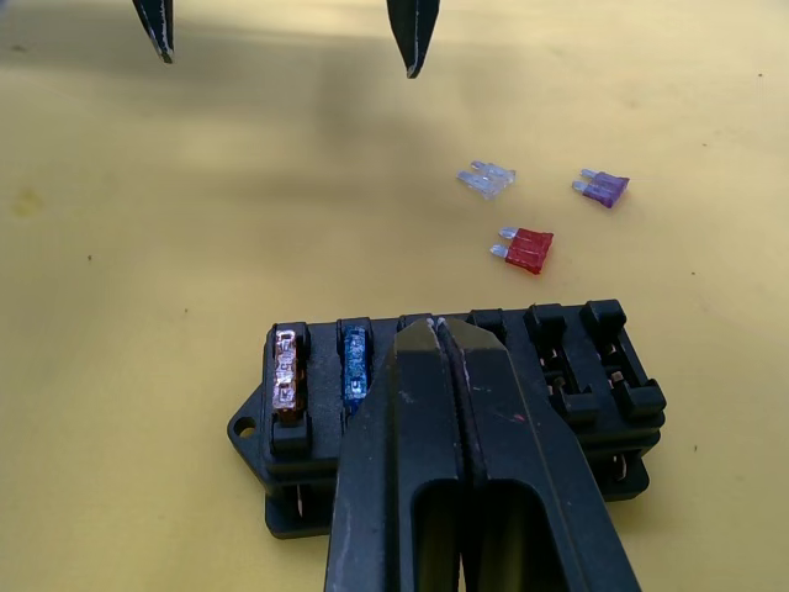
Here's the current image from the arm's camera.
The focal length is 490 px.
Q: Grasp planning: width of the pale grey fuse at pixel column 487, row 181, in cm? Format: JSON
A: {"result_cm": 1.9}
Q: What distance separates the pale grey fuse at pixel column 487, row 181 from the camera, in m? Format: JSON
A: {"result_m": 0.185}
